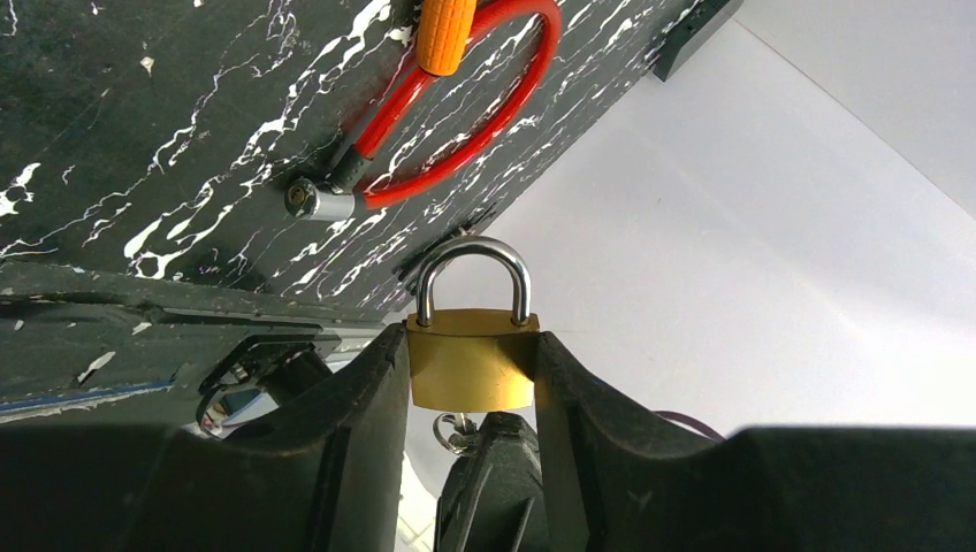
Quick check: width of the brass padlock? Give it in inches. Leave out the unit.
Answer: 1.5
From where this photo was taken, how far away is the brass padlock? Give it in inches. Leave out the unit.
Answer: 5.3
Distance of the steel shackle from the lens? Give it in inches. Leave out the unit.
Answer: 5.1
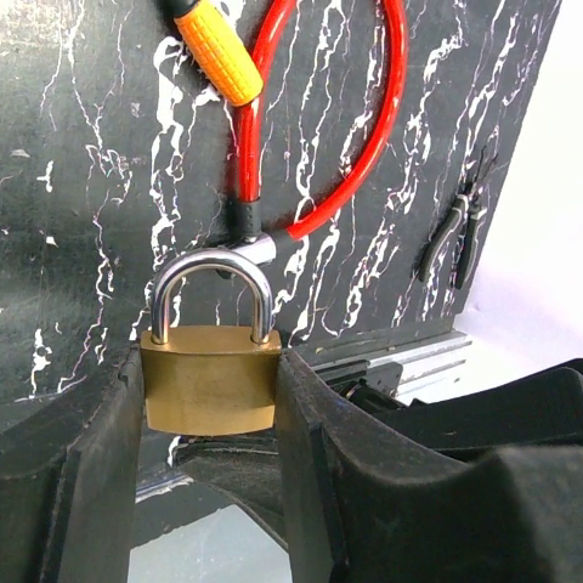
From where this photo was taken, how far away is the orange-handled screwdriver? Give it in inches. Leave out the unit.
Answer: 11.3
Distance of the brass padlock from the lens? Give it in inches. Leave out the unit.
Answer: 5.2
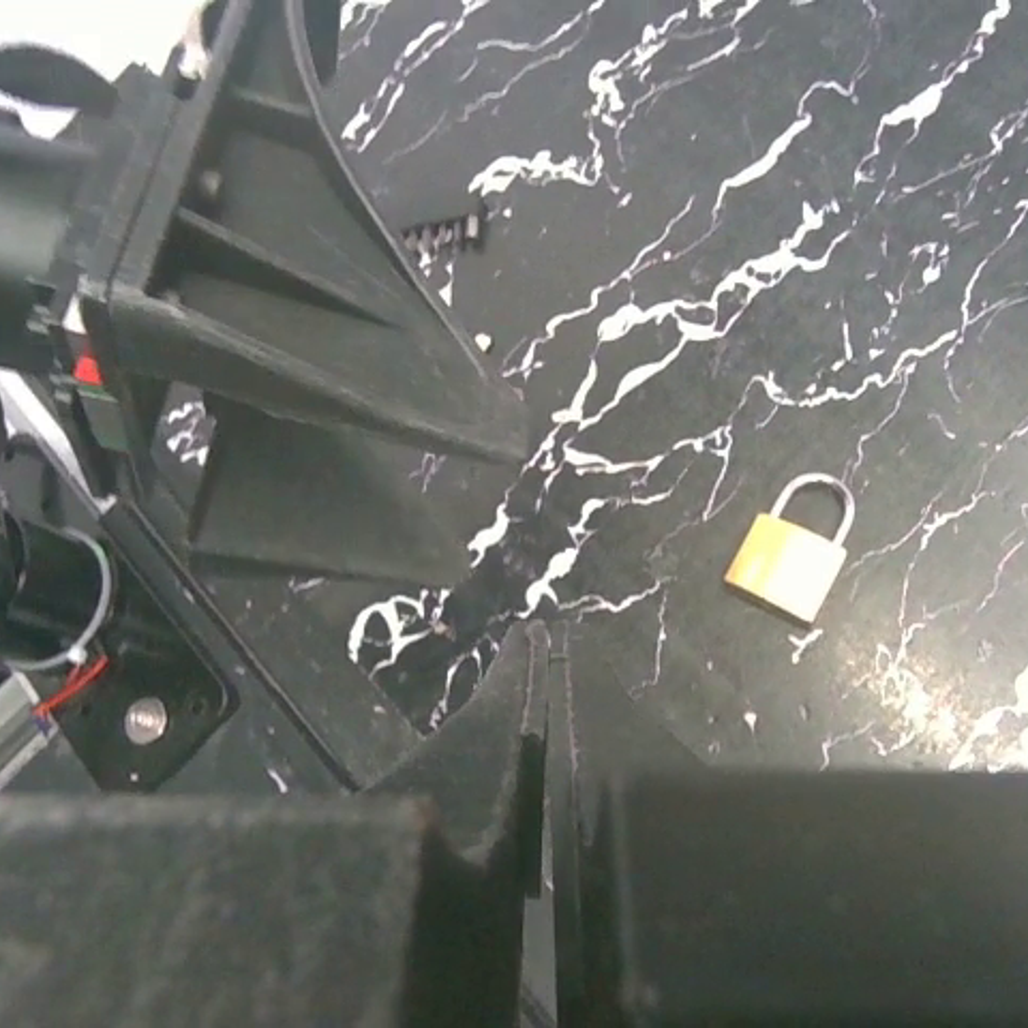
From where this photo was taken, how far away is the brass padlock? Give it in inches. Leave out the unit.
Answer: 13.7
